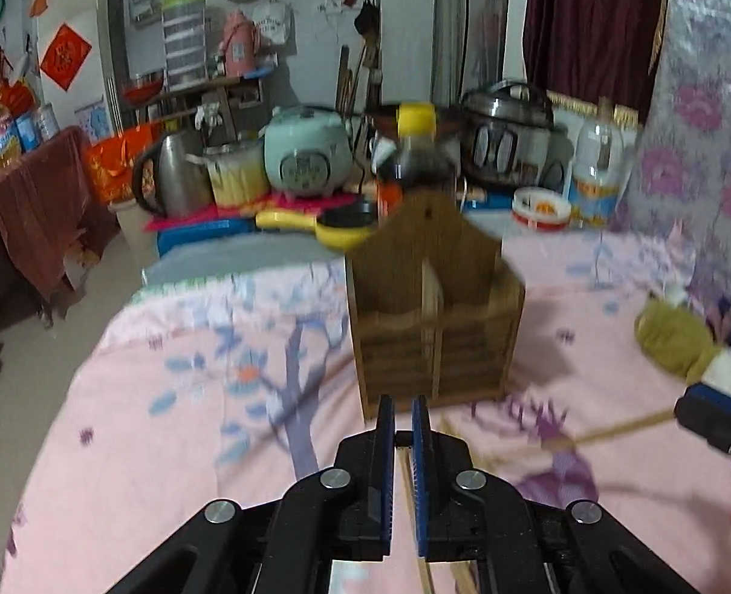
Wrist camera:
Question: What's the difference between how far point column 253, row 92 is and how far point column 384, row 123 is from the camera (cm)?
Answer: by 96.8cm

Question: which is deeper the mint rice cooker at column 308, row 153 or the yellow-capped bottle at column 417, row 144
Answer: My answer is the mint rice cooker.

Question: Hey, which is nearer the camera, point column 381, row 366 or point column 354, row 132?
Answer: Point column 381, row 366, I think.

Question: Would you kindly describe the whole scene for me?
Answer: A black gripper reaches over a table with a pink floral cover, where a brown wooden holder with compartments stands and some thin wooden sticks lie. Behind it are a mint-green cooker, a silver and black cooker, a kettle, a yellow pan and a dark bottle with a yellow cap. Shelves with more household items and a dark red curtain can be seen in the background.

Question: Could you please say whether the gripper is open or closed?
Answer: The gripper is closed or very nearly closed.

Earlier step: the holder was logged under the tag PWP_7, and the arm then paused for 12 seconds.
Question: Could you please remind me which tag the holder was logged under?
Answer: The tag PWP_7.

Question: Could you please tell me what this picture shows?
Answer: A black two-fingered gripper is in front of a wooden holder on a table with a pink floral cover, with kitchen appliances and cookware behind it.

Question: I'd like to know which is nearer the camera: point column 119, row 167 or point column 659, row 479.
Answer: It looks like point column 659, row 479 is nearer.

